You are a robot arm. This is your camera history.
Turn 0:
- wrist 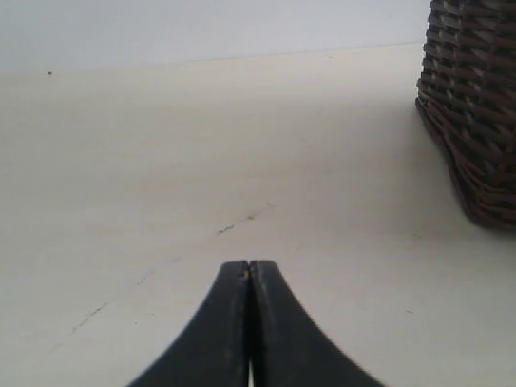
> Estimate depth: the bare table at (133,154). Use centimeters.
Measured from the camera, the bare table at (133,154) is 47.0cm away.
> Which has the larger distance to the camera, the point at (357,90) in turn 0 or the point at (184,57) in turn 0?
For the point at (357,90) in turn 0 versus the point at (184,57) in turn 0, the deeper object is the point at (184,57) in turn 0.
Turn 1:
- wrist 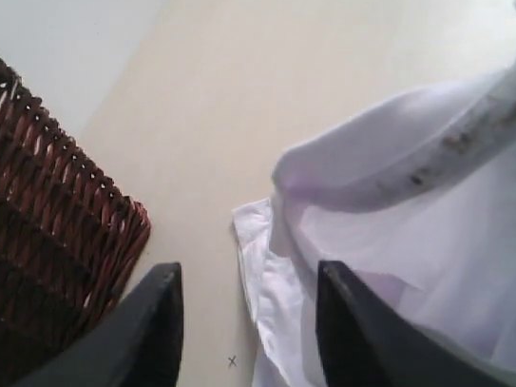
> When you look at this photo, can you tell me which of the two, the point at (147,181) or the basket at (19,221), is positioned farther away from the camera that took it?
Depth comparison of the point at (147,181) and the basket at (19,221): the farther is the point at (147,181).
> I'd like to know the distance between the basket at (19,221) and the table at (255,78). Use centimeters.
The actual distance between the basket at (19,221) and the table at (255,78) is close to 33.0cm.
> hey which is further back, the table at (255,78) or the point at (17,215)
Between the point at (17,215) and the table at (255,78), the one that lies farther from the camera is the table at (255,78).
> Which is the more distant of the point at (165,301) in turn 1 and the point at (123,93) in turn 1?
Checking the point at (165,301) in turn 1 against the point at (123,93) in turn 1, the farther from the camera turns out to be the point at (123,93) in turn 1.
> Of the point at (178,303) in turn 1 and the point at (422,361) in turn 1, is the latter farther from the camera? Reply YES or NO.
NO.
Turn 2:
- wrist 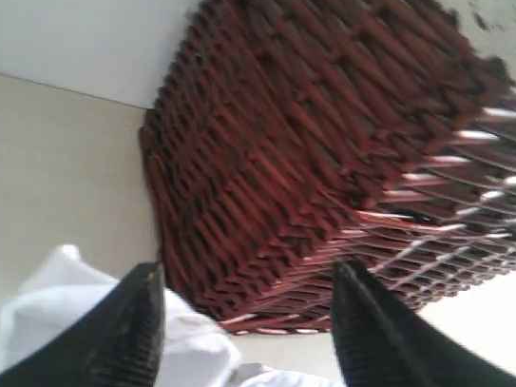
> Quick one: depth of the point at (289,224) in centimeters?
The distance from the camera to the point at (289,224) is 26.2cm.
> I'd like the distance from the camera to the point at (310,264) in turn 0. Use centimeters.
The image puts the point at (310,264) in turn 0 at a depth of 34.3cm.
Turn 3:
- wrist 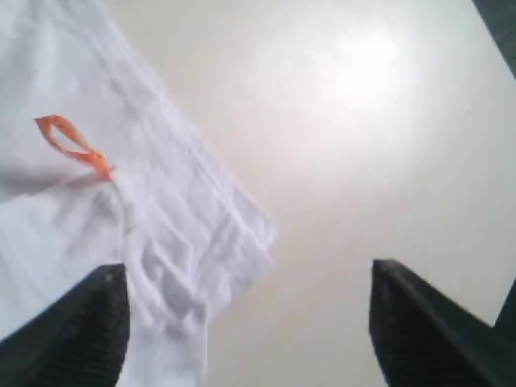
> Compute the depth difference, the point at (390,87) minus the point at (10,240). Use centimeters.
Behind the point at (10,240), at a greater camera distance, sits the point at (390,87), by 22.7cm.
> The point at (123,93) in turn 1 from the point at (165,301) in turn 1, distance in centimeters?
The point at (123,93) in turn 1 and the point at (165,301) in turn 1 sit about 67.1cm from each other.
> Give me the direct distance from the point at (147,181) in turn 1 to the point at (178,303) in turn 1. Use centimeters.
The point at (178,303) in turn 1 lies at a distance from the point at (147,181) in turn 1 of about 46.6cm.
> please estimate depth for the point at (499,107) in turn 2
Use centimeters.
The depth of the point at (499,107) in turn 2 is 18.2cm.
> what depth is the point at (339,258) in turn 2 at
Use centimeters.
The depth of the point at (339,258) in turn 2 is 28.2cm.
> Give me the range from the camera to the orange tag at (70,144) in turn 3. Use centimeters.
The camera is separated from the orange tag at (70,144) in turn 3 by 28.5cm.
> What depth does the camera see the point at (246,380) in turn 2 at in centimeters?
The point at (246,380) in turn 2 lies at roughly 33.8cm from the camera.
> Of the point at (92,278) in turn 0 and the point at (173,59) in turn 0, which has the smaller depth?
Of the point at (173,59) in turn 0 and the point at (92,278) in turn 0, the one nearer the lens is the point at (92,278) in turn 0.
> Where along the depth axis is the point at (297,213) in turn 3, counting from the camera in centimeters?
The depth of the point at (297,213) in turn 3 is 37.7cm.
